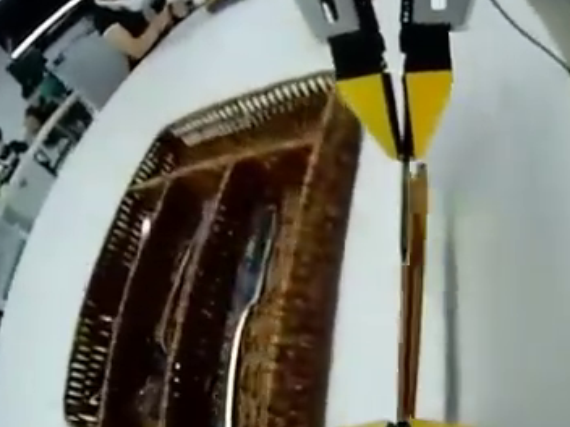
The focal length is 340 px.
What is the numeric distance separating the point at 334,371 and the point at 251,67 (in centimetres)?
46.5

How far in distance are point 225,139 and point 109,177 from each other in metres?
0.300

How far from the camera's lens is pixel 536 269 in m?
0.164

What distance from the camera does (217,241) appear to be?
0.261 meters

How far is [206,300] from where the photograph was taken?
0.242 m

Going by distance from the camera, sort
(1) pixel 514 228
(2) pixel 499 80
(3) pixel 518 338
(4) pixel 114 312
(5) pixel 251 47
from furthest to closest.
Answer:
1. (5) pixel 251 47
2. (4) pixel 114 312
3. (2) pixel 499 80
4. (1) pixel 514 228
5. (3) pixel 518 338

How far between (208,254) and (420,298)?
0.501ft

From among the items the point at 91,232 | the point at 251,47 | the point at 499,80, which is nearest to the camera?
the point at 499,80

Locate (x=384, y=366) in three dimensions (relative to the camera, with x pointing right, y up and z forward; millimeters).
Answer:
(56, -89, 180)

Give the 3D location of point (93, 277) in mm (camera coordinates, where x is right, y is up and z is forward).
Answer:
(-206, -53, 316)

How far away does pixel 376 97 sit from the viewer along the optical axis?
14.4 centimetres

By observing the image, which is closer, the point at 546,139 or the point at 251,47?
the point at 546,139

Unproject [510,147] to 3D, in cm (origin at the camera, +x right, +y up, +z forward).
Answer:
(16.8, 5.8, 22.0)

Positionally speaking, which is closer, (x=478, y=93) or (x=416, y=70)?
(x=416, y=70)

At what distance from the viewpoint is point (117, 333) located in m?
0.250

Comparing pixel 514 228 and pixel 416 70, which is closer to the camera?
pixel 416 70

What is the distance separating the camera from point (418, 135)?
0.151 m

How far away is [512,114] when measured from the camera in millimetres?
238

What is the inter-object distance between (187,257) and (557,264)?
0.973ft

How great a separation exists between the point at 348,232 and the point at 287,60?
1.075 ft

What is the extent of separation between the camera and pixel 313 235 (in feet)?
0.703

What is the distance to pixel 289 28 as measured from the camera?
1.841ft

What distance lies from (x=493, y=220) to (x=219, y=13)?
107.4 centimetres
